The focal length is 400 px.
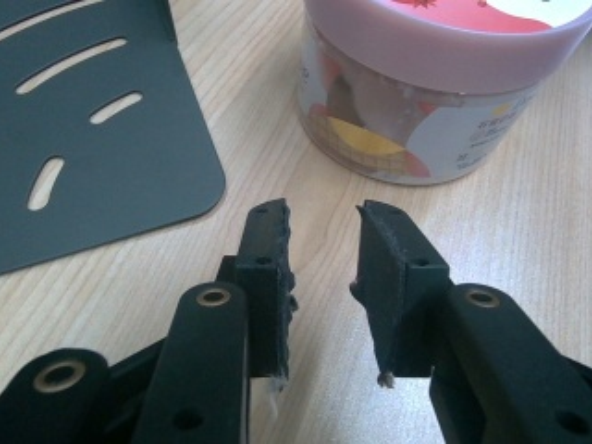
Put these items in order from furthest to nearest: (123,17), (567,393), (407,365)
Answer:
(123,17)
(407,365)
(567,393)

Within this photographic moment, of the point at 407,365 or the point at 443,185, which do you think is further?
the point at 443,185

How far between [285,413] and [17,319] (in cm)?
9.3

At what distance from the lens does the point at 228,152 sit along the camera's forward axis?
0.17 meters

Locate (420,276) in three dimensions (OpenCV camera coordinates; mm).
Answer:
(23, 10, 74)

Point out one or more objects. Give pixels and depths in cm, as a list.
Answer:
- jar (441, 82): 12.0 cm

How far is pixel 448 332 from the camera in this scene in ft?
0.23

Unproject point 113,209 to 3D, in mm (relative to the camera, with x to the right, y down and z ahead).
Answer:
(-69, -5, 151)

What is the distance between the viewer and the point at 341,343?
0.13 m

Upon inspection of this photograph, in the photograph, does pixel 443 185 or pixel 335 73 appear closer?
pixel 335 73

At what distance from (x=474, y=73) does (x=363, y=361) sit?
0.09 m

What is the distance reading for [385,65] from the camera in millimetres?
122

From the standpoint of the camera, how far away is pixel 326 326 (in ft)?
0.45

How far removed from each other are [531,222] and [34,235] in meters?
0.19

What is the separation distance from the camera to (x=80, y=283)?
13.7 cm

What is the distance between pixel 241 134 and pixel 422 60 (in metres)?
0.09

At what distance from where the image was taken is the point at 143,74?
0.615 feet

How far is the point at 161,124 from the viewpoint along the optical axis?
6.80 inches
